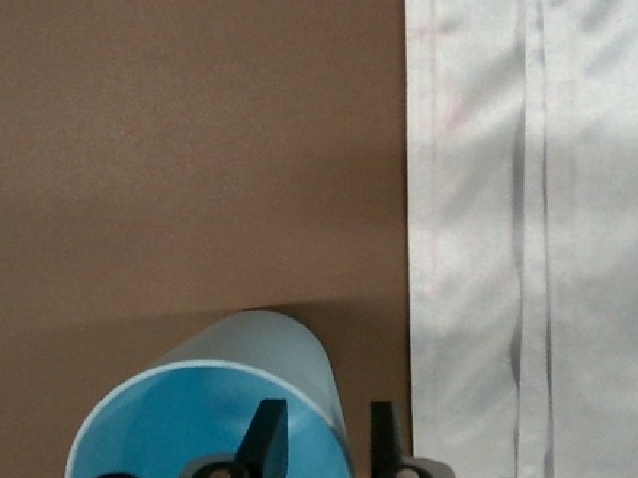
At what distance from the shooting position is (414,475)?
11.7 centimetres

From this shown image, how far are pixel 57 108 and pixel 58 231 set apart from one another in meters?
0.047

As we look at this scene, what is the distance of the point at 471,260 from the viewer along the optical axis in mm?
217

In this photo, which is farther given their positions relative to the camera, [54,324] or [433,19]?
[54,324]

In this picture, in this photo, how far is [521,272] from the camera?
21.7 centimetres

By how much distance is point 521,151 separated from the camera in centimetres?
21.0

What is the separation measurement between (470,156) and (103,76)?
14.1cm

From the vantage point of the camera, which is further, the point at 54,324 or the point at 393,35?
the point at 54,324

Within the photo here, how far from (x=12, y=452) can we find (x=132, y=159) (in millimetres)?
133

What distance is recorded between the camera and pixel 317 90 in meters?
0.212

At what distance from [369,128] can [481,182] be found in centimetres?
4.8

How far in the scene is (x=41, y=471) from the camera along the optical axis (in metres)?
0.242

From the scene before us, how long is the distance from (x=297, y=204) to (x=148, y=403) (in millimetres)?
89

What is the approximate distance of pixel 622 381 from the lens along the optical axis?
220 millimetres

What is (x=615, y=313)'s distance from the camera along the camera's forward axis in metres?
0.216

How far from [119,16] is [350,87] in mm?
89

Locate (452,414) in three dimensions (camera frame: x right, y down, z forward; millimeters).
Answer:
(55, 72, 227)

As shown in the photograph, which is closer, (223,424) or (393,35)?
(393,35)

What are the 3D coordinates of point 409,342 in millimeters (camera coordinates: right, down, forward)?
(36, 42, 225)

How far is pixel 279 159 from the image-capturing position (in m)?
0.217

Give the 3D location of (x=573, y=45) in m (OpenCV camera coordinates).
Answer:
(0.095, -0.072, 0.202)
